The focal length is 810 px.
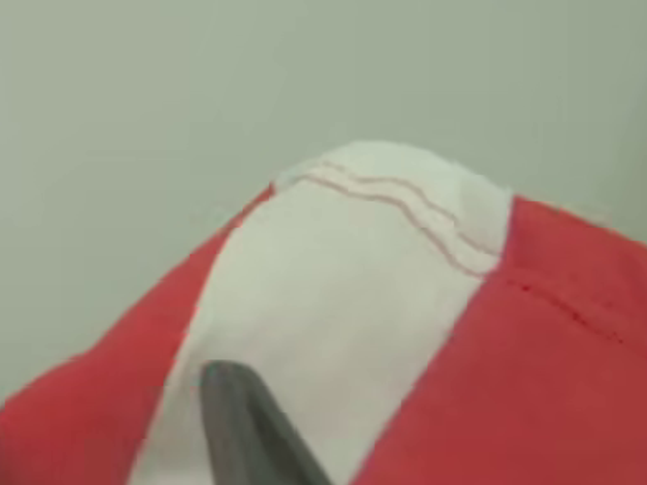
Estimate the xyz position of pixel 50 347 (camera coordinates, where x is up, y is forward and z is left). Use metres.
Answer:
(-0.082, 0.604, 0.208)

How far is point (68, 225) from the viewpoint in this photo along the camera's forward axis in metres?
0.572

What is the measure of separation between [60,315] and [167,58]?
0.209m

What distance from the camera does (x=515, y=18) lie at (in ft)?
2.576

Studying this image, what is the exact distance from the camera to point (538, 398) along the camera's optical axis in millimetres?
141

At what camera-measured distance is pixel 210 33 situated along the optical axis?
596 millimetres

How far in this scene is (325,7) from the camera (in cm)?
66.8

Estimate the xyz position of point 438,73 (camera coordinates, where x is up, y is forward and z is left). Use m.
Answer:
(0.150, 0.780, -0.095)

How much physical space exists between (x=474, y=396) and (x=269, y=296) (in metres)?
0.036

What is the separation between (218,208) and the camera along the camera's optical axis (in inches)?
26.53

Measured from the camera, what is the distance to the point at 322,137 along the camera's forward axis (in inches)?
28.53

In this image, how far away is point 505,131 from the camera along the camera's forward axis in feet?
2.829

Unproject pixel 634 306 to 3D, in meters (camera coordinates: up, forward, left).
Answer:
(-0.011, 0.152, -0.049)

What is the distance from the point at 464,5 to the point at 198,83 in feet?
0.870

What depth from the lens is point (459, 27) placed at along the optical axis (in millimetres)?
760
